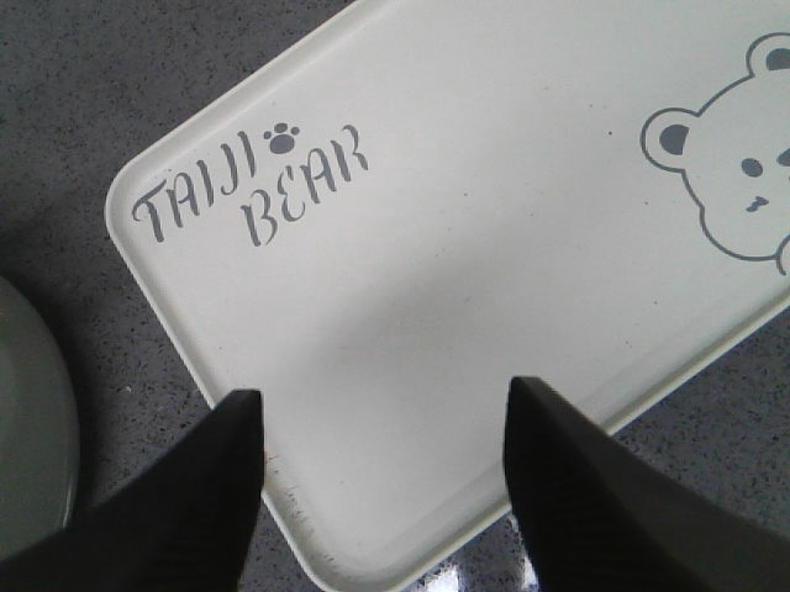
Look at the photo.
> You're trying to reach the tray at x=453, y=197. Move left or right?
Right.
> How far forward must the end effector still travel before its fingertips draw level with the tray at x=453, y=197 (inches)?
8.5 inches.
